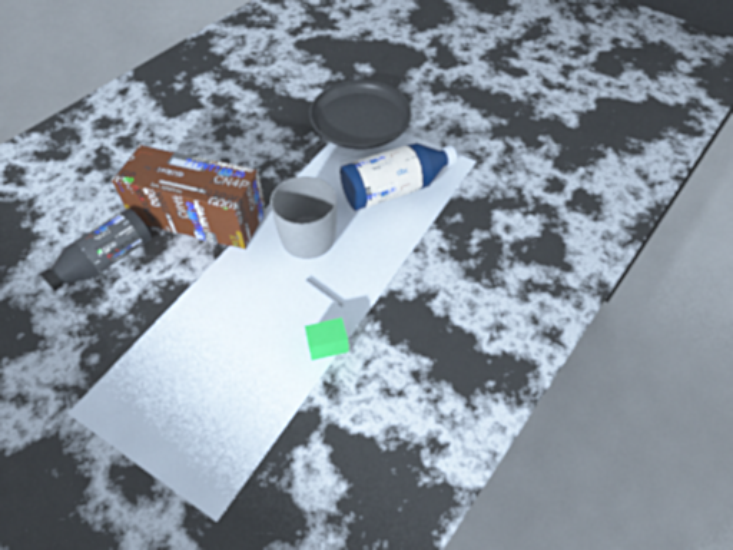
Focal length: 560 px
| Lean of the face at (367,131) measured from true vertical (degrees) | 90° |
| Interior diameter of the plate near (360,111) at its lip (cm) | 16.6 centimeters |
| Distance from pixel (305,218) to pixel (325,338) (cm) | 22.6 centimeters |
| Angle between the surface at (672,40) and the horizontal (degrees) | 0° |
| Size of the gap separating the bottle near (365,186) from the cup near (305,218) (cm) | 3.6 centimeters |
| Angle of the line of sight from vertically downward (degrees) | 36° |
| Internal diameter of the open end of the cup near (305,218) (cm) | 8.5 centimeters |
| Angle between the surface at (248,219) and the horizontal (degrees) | 90° |
